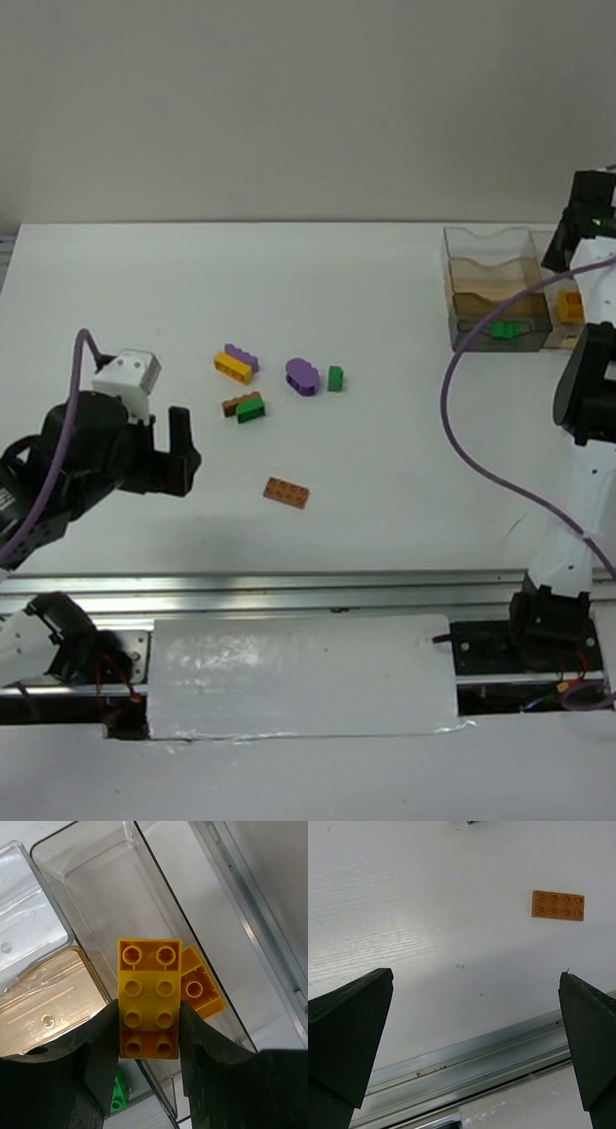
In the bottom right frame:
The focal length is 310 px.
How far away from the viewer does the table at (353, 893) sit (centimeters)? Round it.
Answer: 34
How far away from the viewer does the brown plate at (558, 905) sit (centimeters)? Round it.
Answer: 37
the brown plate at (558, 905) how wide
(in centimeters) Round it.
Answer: 3
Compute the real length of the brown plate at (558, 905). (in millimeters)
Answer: 65
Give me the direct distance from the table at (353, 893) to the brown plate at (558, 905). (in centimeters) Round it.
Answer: 24
